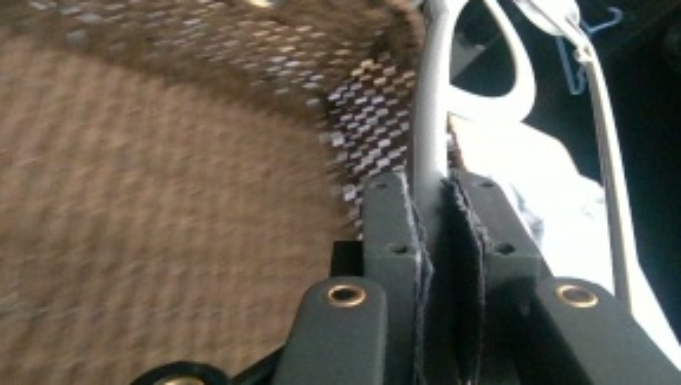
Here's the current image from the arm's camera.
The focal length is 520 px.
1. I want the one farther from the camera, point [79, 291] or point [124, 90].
point [124, 90]
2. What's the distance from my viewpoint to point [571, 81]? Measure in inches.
62.8
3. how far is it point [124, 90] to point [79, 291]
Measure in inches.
5.2
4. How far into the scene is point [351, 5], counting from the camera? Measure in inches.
14.2
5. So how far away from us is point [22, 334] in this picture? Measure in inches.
9.2
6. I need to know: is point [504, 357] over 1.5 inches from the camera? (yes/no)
yes
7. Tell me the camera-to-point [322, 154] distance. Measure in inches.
16.2
